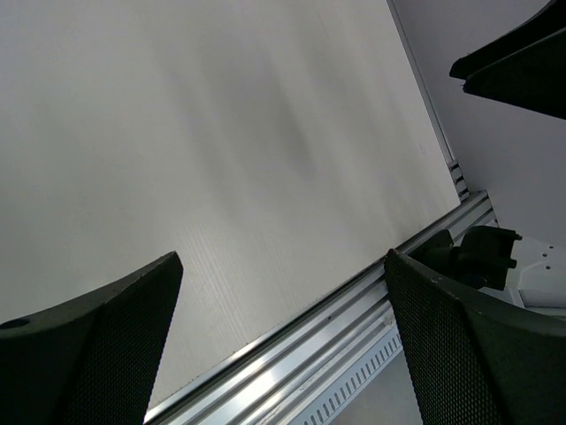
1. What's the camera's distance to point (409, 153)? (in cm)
It's roughly 65 cm from the lens.
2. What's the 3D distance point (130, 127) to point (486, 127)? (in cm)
About 70 cm.
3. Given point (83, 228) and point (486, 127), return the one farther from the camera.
I'd go with point (486, 127).
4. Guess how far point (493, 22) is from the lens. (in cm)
I'd estimate 66 cm.
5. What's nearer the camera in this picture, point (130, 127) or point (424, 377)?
The closer one is point (424, 377).
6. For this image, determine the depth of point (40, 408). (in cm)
Roughly 7 cm from the viewpoint.
